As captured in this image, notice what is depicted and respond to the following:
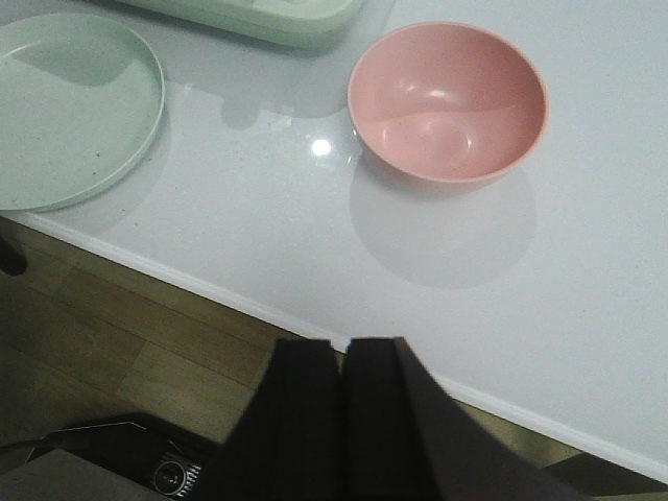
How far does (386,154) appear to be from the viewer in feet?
1.249

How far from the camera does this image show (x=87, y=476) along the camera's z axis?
81.7 centimetres

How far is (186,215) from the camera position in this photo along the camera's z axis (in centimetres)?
37.6

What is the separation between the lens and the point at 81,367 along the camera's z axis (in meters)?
1.122

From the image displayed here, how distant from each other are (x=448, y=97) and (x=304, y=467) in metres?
0.365

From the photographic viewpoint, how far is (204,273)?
35.8cm

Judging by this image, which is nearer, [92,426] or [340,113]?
[340,113]

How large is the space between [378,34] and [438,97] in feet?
0.319

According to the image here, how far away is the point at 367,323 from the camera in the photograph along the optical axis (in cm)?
34.4

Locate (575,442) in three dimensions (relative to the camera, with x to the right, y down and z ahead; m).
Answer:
(0.147, 0.122, 0.312)

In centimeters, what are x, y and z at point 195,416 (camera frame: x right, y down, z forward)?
(-28.1, 37.0, 107.3)

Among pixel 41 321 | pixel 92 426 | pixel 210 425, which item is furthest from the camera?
pixel 41 321

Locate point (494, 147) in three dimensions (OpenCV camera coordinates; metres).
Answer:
(0.121, -0.067, 0.383)

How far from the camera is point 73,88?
418 mm

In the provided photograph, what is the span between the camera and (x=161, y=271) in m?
0.359

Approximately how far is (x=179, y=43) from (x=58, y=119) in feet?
0.385

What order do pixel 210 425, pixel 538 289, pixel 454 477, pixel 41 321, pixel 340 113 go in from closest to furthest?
1. pixel 454 477
2. pixel 538 289
3. pixel 340 113
4. pixel 210 425
5. pixel 41 321

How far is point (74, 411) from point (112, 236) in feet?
2.926

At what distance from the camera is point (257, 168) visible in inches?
15.48

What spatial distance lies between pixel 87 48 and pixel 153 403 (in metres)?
0.841

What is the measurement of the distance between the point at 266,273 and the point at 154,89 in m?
0.181

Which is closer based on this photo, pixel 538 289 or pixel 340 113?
pixel 538 289

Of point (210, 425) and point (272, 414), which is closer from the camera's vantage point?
point (272, 414)
